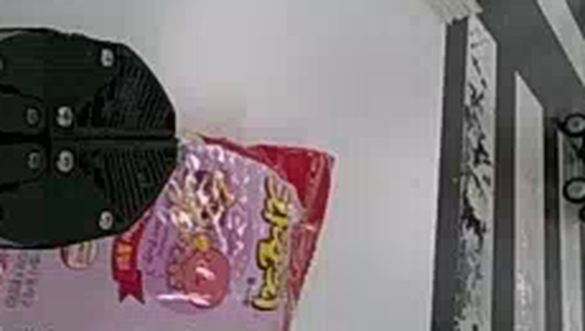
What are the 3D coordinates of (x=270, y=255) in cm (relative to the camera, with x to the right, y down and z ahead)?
(-1.1, 4.8, 30.4)

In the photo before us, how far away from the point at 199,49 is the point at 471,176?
94.43 inches

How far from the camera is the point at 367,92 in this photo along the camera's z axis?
504mm

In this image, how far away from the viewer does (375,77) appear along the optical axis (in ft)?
1.70

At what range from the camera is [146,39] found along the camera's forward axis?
12.69 inches

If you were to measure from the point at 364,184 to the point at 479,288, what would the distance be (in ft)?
7.35

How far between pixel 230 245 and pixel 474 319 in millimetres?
2384

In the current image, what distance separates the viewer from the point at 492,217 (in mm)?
2706

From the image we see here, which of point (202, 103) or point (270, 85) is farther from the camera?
point (270, 85)

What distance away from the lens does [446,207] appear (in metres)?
2.32

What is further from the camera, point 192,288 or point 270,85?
point 270,85

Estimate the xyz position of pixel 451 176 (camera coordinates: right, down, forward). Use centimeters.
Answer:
(70.5, 5.0, 239.5)

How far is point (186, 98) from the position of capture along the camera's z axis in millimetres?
341

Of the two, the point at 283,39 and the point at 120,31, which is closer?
the point at 120,31

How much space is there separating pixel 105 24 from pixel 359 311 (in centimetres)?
29.7

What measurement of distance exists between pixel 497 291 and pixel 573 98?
2530 mm

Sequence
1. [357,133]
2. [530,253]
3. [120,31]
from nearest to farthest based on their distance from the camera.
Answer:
1. [120,31]
2. [357,133]
3. [530,253]

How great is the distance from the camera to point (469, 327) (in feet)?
7.82

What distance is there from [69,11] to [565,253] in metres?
4.03

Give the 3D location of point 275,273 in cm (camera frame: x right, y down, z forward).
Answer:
(-0.8, 5.8, 30.6)

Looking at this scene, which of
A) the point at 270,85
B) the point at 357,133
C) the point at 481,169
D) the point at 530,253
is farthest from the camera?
the point at 530,253

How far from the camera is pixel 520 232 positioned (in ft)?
9.93

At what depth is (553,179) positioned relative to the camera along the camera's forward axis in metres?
3.69
